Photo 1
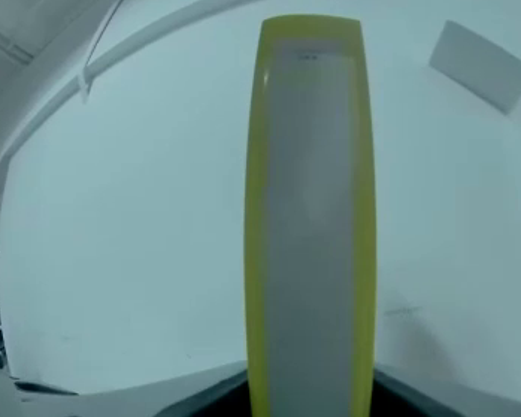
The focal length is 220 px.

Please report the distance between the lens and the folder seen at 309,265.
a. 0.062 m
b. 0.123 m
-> a
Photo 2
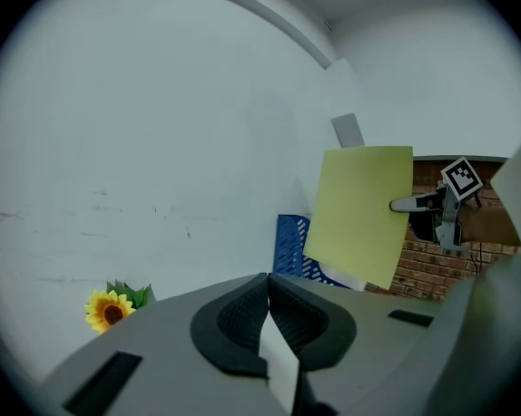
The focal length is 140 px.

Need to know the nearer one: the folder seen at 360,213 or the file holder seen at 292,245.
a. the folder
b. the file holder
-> a
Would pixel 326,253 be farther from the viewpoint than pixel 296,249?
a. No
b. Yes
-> a
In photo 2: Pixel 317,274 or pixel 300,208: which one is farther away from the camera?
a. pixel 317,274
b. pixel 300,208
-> b
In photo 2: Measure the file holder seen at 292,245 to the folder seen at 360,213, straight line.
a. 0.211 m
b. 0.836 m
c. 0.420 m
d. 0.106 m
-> a
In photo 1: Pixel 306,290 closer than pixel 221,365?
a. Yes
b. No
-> a
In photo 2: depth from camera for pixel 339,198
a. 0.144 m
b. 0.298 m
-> b
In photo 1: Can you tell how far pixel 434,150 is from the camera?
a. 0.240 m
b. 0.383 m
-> b
